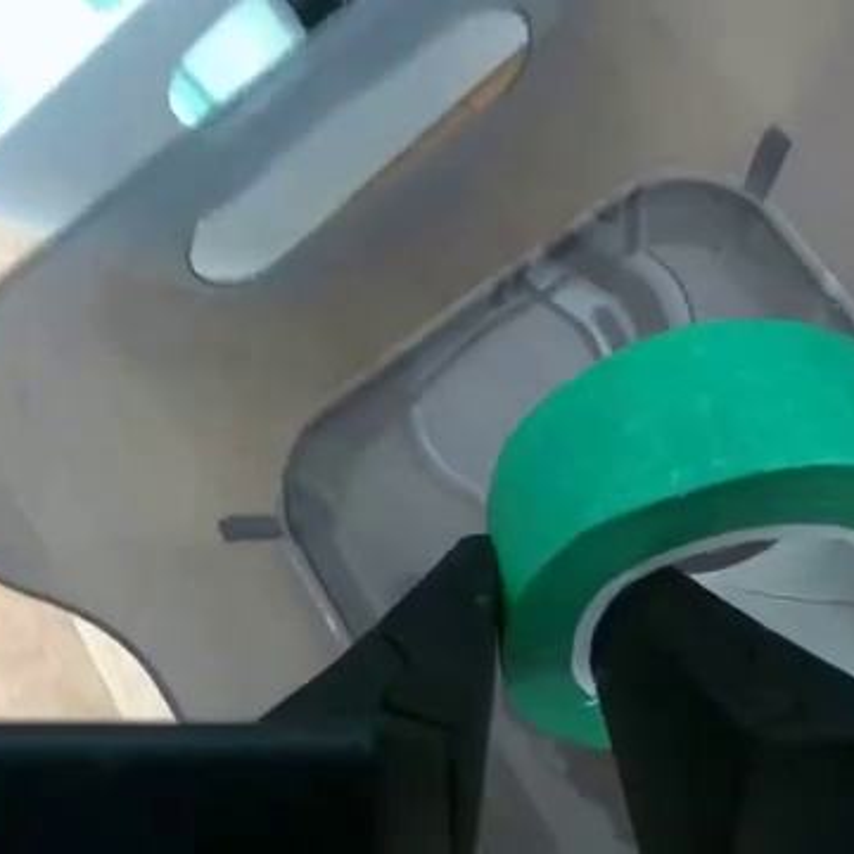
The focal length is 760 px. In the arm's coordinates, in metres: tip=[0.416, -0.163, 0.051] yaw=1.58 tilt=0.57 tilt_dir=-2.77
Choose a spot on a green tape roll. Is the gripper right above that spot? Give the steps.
Green tape roll: at (743, 513)
Where the gripper would land: (534, 558)
Error right in the picture ≈ 0.026 m
Error up in the picture ≈ 0.005 m
Picture right, in the arm's axes = (cos(yaw), sin(yaw)) = (cos(1.58), sin(1.58)) = (-0.009, 1.000)
Picture up, in the arm's axes = (-sin(yaw), cos(yaw)) = (-1.000, -0.009)
Move = error right × picture right + error up × picture up = 0.026 × (-0.009, 1.000) + 0.005 × (-1.000, -0.009) = (-0.005, 0.026) m
Target = tip + move = (0.416, -0.163) + (-0.005, 0.026) = (0.411, -0.137) m
Distance to move = √((-0.005)² + 0.026²) = 0.026 m
Lined up (within 0.02 m)? 0.026 ≥ 0.02, so no
